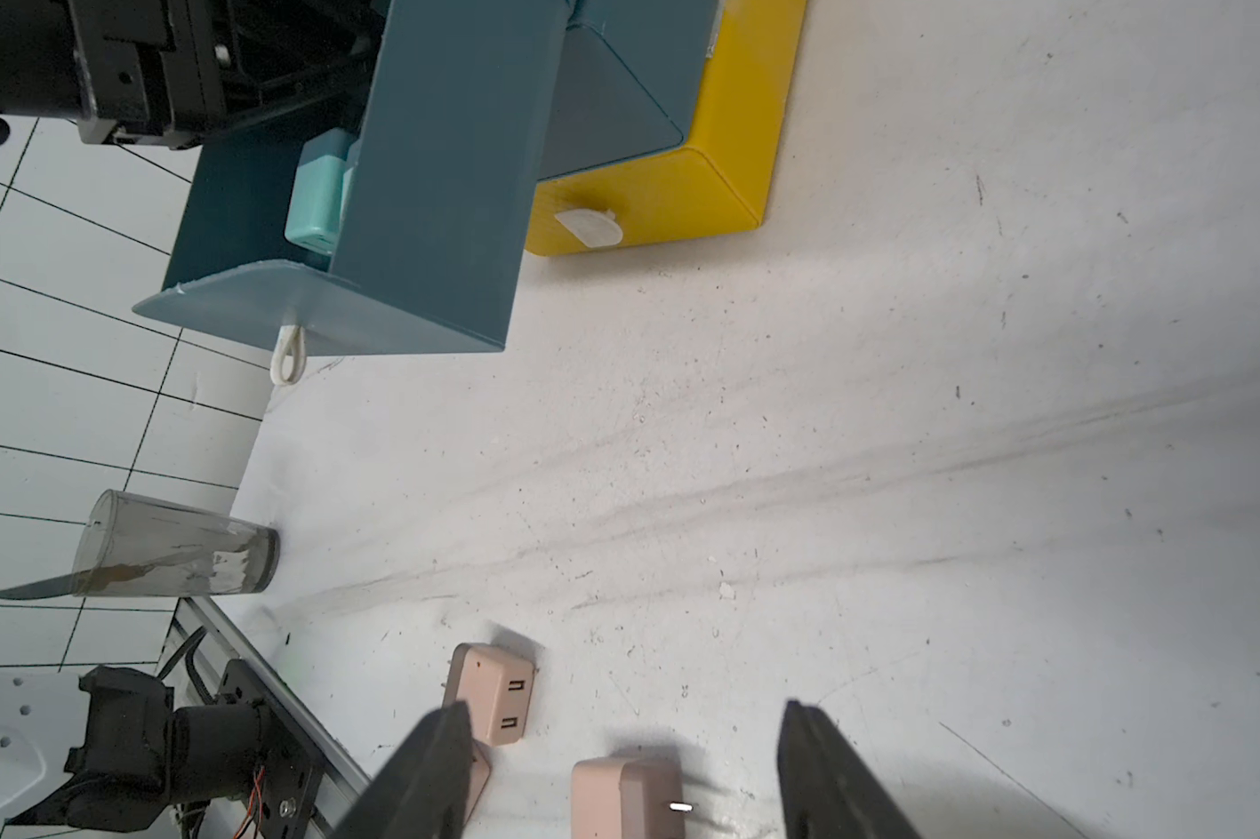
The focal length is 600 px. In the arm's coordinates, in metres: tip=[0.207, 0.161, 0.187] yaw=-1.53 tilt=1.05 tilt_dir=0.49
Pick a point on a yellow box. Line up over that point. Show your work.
Yellow box: at (684, 193)
Spot straight below the gripper: (912, 714)
Gap right in the picture ≈ -0.055 m
Gap up in the picture ≈ 0.222 m
Picture right, in the arm's axes = (cos(yaw), sin(yaw)) = (cos(-1.53), sin(-1.53)) = (0.041, -0.999)
Picture up, in the arm's axes = (-sin(yaw), cos(yaw)) = (0.999, 0.041)
Move = gap right · picture right + gap up · picture up = -0.055 · (0.041, -0.999) + 0.222 · (0.999, 0.041) = (0.220, 0.064) m
Goal = tip + move = (0.207, 0.161) + (0.220, 0.064) = (0.427, 0.225) m
Distance to move = √(0.220² + 0.064²) = 0.229 m
Lined up before the move (within 0.02 m)? 0.229 ≥ 0.02, so no
